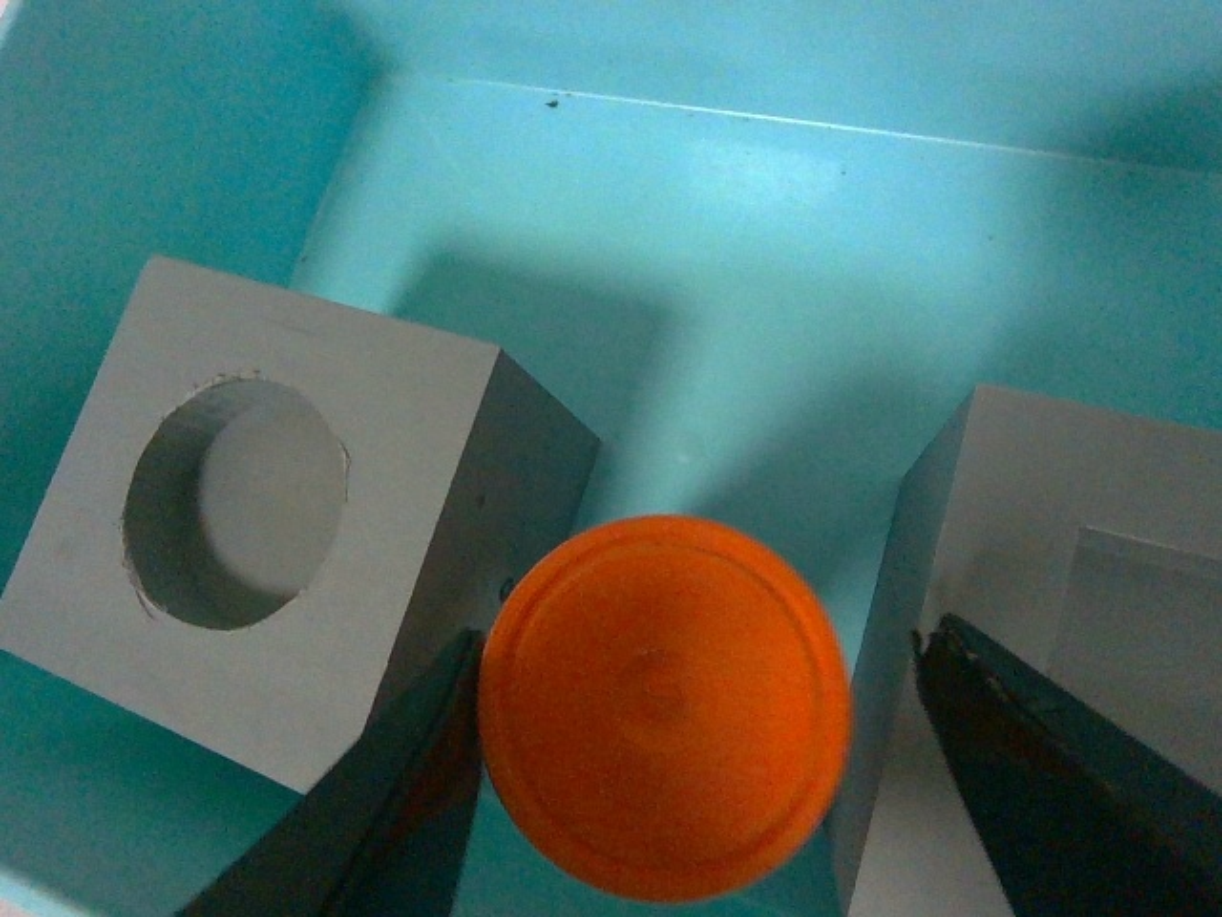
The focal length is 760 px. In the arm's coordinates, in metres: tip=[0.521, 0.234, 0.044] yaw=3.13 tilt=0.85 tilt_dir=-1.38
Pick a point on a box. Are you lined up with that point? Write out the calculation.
Box: pixel (308, 488)
Spot straight below the gripper: (671, 638)
Error right in the image ≈ -0.083 m
Error up in the image ≈ 0.034 m
Image right, in the arm's axes = (cos(yaw), sin(yaw)) = (cos(3.13), sin(3.13)) = (-1.000, 0.012)
Image up, in the arm's axes = (-sin(yaw), cos(yaw)) = (-0.012, -1.000)
Move = error right × image right + error up × image up = -0.083 × (-1.000, 0.012) + 0.034 × (-0.012, -1.000) = (0.083, -0.035) m
New position = tip + move = (0.521, 0.234) + (0.083, -0.035) = (0.604, 0.199) m
Length of the move = √(0.083² + (-0.035)²) = 0.090 m
Lined up (within 0.02 m)? 0.090 ≥ 0.02, so no
